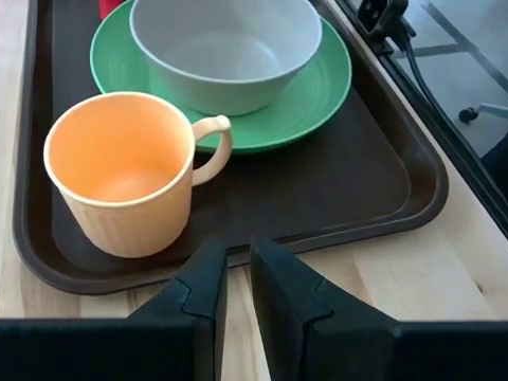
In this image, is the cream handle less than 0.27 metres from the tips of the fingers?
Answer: yes
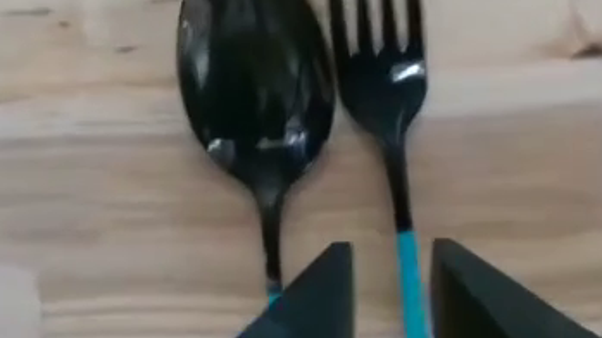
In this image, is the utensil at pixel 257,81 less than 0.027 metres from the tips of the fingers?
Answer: no
